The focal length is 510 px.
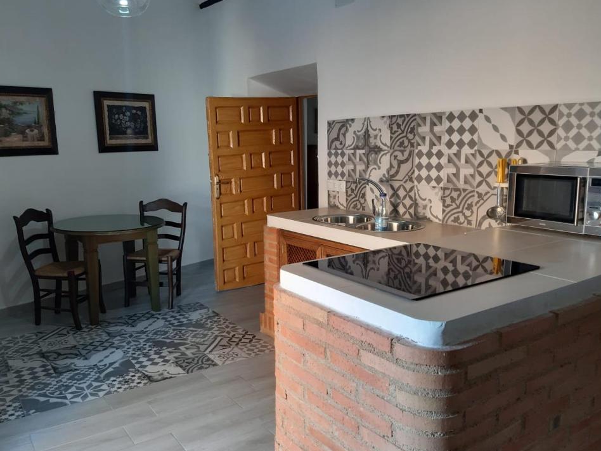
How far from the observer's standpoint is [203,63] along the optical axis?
553 centimetres

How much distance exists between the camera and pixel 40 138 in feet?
14.6

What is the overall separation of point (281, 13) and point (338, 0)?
79cm

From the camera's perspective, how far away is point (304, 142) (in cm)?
546

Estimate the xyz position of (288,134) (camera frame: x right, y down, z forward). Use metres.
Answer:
(-0.12, -0.90, 5.10)

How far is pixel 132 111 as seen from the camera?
506cm

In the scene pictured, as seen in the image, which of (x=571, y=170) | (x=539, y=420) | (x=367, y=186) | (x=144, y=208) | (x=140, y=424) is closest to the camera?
(x=539, y=420)

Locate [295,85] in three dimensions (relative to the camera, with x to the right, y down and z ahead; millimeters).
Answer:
(-52, -1333, 4914)

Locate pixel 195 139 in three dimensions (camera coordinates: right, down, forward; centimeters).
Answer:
(-114, -93, 558)

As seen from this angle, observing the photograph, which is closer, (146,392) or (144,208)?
(146,392)

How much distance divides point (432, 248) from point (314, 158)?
4.60 metres

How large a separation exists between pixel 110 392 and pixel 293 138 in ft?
9.94

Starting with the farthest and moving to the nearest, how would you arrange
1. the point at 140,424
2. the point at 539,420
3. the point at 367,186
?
the point at 367,186 → the point at 140,424 → the point at 539,420

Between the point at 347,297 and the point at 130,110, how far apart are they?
4.20 m

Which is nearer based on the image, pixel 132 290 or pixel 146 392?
pixel 146 392

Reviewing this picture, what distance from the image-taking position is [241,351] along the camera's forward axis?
3.49 metres

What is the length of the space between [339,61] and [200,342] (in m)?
2.27

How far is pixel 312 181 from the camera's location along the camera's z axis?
22.1 ft

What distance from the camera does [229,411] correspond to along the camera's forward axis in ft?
8.87

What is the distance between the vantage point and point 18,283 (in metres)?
4.43

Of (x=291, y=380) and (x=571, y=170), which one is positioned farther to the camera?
(x=571, y=170)

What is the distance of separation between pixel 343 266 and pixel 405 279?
0.25 meters

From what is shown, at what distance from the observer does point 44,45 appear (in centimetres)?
442
